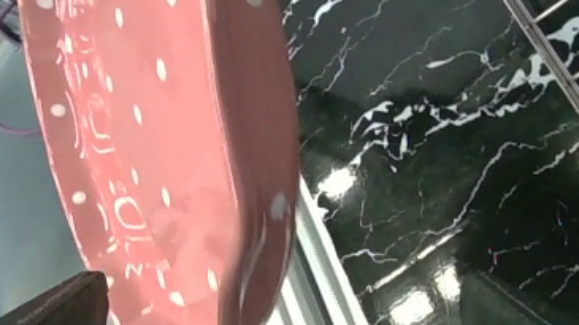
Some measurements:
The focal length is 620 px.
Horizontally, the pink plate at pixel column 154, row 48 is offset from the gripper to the left.
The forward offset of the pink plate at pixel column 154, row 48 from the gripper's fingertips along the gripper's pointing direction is 71 mm.
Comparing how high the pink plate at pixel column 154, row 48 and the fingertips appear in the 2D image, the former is higher.
